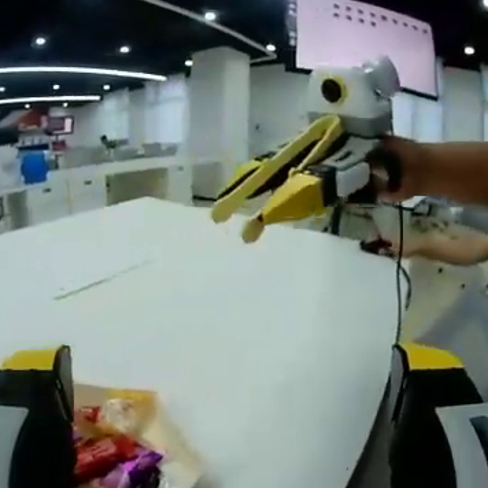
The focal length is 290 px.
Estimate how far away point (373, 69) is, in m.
0.20
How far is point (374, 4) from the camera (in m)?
0.74
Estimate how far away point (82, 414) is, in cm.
25.2
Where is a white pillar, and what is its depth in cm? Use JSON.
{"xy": [222, 70], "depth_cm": 418.5}
